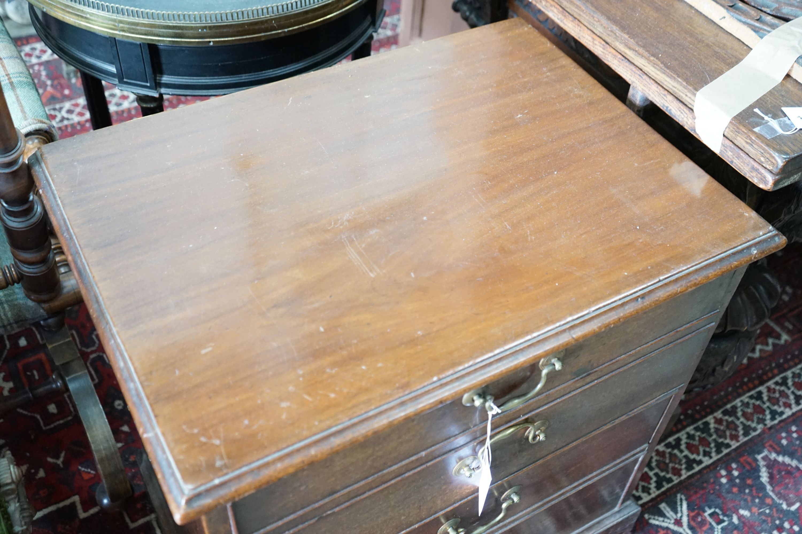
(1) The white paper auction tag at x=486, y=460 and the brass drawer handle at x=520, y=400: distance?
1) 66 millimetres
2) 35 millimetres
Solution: 1
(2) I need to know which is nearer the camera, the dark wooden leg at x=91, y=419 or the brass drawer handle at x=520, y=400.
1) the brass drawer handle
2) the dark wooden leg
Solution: 1
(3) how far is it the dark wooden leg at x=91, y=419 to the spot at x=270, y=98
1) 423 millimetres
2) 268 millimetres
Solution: 1
